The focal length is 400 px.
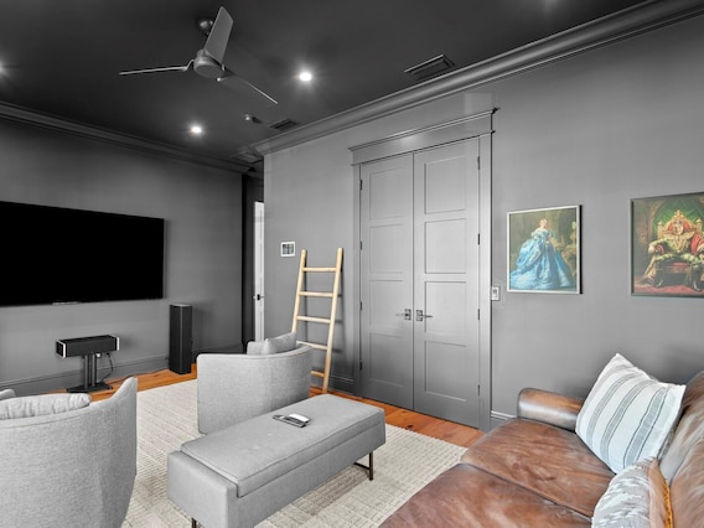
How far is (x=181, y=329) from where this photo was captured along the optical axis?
5.17 m

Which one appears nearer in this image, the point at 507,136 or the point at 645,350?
the point at 645,350

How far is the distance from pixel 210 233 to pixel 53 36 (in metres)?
3.32

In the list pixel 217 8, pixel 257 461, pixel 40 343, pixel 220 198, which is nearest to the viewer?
pixel 257 461

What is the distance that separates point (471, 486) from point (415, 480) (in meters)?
1.03

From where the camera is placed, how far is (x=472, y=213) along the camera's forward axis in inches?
138

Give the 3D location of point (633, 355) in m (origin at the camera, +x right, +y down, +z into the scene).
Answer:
(1.87, 0.61, 2.76)

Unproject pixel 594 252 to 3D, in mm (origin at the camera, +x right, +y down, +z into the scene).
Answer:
(1702, -83, 2912)

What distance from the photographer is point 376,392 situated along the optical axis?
4176mm

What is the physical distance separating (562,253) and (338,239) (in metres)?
2.27

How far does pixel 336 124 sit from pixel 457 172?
1585mm

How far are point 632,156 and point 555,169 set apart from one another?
466 millimetres

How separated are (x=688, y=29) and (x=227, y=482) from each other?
3678 millimetres

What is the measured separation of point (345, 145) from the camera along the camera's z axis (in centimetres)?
450

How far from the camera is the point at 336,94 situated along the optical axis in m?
3.87

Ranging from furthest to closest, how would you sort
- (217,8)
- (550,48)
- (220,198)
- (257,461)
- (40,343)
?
(220,198)
(40,343)
(550,48)
(217,8)
(257,461)

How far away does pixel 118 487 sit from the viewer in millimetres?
1802

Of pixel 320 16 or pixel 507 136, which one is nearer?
pixel 320 16

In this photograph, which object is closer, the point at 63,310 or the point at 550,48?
the point at 550,48

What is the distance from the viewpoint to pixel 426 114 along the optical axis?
382 centimetres

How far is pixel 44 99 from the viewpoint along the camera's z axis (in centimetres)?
383

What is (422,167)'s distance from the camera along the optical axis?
151 inches

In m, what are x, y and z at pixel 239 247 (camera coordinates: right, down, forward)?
(-1.76, -0.26, 6.26)
